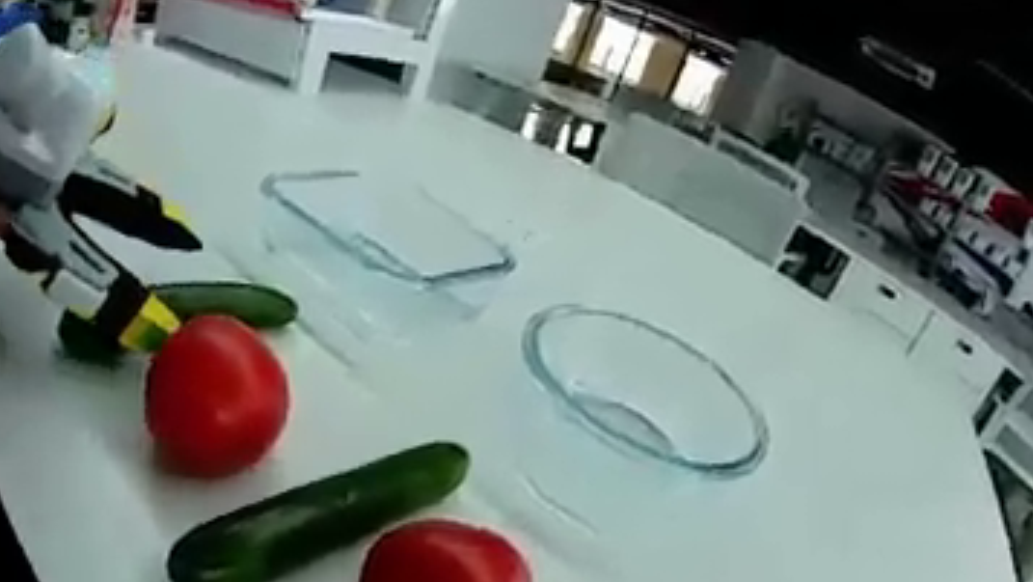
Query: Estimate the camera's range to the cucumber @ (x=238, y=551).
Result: 8.5 inches.
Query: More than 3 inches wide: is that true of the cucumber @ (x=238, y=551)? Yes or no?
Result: No.
